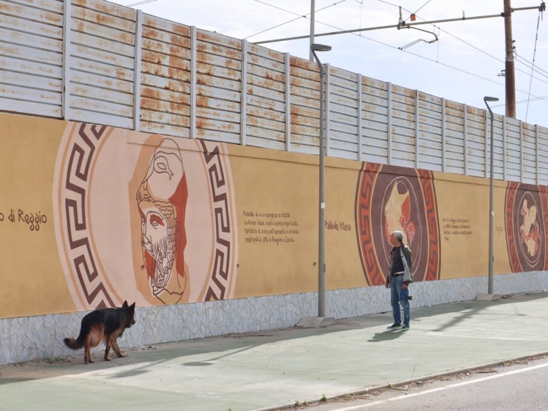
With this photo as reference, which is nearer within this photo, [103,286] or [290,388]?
[290,388]

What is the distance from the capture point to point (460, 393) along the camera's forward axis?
955 cm

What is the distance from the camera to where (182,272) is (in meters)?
15.6

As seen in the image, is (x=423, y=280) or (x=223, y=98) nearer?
(x=223, y=98)

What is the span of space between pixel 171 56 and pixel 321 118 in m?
4.01

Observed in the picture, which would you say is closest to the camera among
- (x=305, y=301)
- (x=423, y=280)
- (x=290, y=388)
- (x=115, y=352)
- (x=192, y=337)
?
(x=290, y=388)

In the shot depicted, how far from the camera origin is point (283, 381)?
10.6 meters

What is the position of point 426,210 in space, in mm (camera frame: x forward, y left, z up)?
(24341, -4444, -142)

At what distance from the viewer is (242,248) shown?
17076mm

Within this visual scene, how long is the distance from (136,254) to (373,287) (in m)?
8.44

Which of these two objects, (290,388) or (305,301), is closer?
(290,388)

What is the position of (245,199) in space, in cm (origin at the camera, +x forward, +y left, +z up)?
(1723, 58, 13)

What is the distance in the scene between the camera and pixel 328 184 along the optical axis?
791 inches

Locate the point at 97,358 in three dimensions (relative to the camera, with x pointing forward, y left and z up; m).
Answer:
(12.93, 2.73, -2.38)

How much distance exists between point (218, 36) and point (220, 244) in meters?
4.18

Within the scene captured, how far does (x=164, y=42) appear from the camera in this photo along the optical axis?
51.0ft

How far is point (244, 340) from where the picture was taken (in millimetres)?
15405

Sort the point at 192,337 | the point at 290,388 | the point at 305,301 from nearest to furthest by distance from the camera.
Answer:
the point at 290,388, the point at 192,337, the point at 305,301

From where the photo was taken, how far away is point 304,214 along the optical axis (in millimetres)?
18971

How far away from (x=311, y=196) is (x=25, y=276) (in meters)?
8.15

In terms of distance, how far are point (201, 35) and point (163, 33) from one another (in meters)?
1.07

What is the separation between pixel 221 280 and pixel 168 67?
4.24 metres

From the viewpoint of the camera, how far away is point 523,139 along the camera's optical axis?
101 ft
